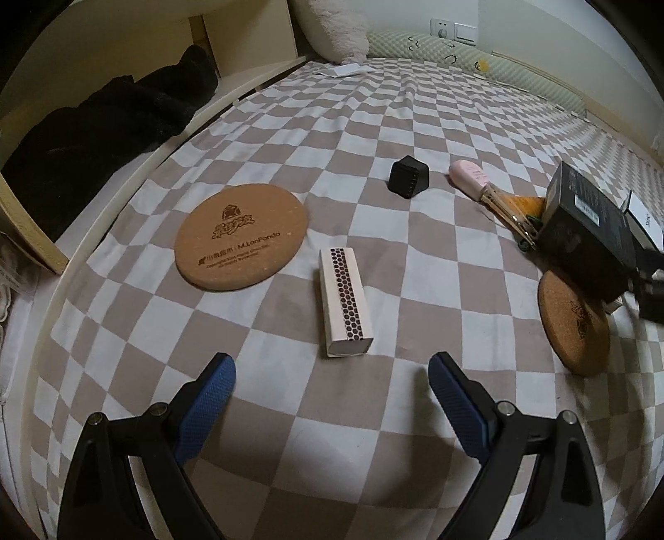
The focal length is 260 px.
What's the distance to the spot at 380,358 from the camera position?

about 4.8 in

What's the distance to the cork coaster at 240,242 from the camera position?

about 6.0 in

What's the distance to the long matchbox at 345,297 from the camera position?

about 4.6 in

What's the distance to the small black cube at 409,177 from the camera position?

about 7.1 in

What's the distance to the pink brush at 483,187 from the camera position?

about 7.1 in

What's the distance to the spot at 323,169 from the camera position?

about 8.1 in

